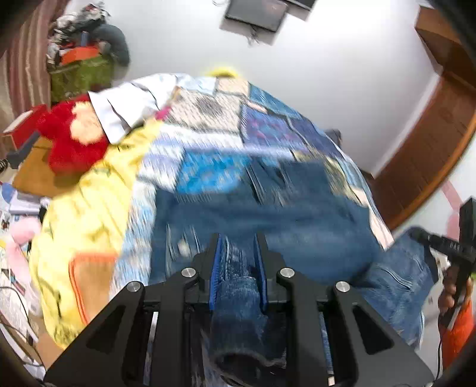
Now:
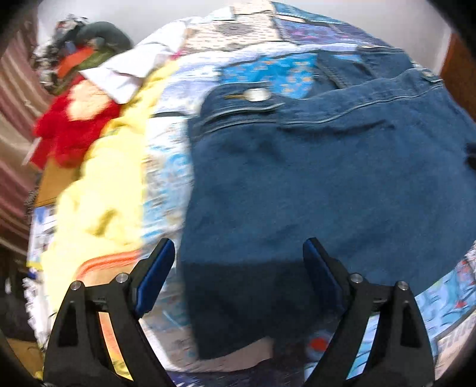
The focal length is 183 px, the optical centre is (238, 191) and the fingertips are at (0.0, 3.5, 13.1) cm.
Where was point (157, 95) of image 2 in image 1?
[140, 154]
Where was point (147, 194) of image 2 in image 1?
[129, 227]
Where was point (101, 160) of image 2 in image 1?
[98, 193]
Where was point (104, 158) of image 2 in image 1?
[100, 193]
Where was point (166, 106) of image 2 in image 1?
[145, 173]
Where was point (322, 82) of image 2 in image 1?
[246, 184]
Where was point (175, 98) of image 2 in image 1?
[152, 168]
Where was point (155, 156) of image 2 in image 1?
[135, 208]
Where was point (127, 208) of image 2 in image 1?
[114, 230]
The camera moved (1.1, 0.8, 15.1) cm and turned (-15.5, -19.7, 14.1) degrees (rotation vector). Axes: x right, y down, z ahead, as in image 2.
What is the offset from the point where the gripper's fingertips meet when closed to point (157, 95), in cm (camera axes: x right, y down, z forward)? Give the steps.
In image 1: (140, 154)
Lens distortion: large, but it has little effect on this depth
Corrected for the turn = (140, 154) rotated by (15.5, 19.7, -14.1) degrees = (195, 124)
Disparity in x = 195 - 157 = 38 px
Pixels from centre = 195 - 238 = -43 px
Depth = (focal length · move right - pixels from centre · move ahead) / disparity = (183 · 1.1 - (-43) · 15.1) / 38 = (201.3 - (-649.3)) / 38 = 850.6 / 38 = 22.4 cm
Right of the camera ≈ -11.9 cm
Down from the camera ≈ -14.2 cm
From the fingertips = (right, down, depth) - fingertips = (-11.9, -14.2, 22.4) - (0.0, 3.5, 13.1) = (-11.9, -17.7, 9.3) cm
Would closing now pinch that exact spot? no
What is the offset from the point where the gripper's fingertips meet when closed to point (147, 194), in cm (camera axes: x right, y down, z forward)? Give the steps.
In image 1: (129, 227)
Lens distortion: too large to triangulate
Depth ≈ 14.2 cm
Right of the camera ≈ -7.7 cm
Down from the camera ≈ 0.3 cm
From the fingertips = (right, down, depth) - fingertips = (-7.7, 0.3, 14.2) - (0.0, 3.5, 13.1) = (-7.7, -3.2, 1.1) cm
Would closing now pinch that exact spot? no
